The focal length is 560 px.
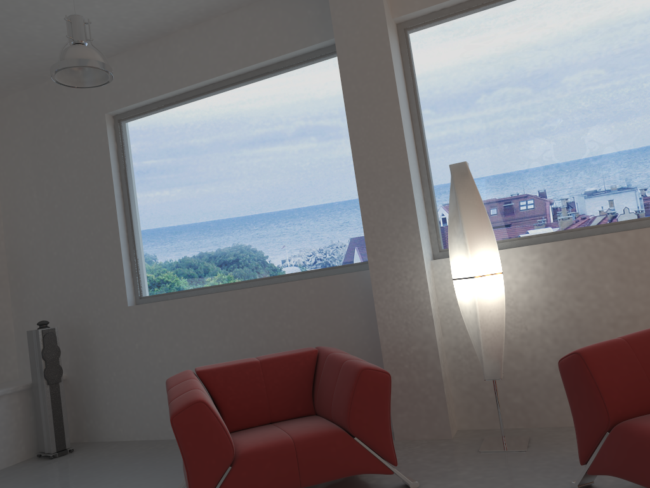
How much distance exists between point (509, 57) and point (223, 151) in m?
2.41

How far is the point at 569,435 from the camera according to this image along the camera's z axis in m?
3.48

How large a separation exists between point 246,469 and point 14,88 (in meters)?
4.73

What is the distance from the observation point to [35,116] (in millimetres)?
5594

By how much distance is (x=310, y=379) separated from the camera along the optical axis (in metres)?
3.53

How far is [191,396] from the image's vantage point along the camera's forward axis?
282cm

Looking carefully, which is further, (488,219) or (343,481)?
(488,219)

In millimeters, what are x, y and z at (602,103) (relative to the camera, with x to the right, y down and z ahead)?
(1835, -925, 3720)

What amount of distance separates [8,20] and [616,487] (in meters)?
5.06

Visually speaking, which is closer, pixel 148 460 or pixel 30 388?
pixel 148 460

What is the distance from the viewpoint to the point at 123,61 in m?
5.16

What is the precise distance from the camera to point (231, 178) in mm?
4843

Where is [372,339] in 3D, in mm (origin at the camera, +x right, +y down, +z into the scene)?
(352, 712, 4195)

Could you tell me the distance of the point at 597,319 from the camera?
360 centimetres

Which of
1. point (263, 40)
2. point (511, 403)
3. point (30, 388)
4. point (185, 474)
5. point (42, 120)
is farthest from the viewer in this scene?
point (42, 120)

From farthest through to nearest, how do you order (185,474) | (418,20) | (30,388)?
(30,388)
(418,20)
(185,474)

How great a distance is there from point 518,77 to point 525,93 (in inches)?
4.7

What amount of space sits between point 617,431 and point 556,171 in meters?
1.97

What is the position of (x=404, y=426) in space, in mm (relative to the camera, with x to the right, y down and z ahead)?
(550, 1261, 3889)

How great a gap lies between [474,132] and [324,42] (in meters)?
1.37

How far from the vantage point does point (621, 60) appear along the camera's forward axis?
3678 mm

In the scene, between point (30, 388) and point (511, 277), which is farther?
point (30, 388)

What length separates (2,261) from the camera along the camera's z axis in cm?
569
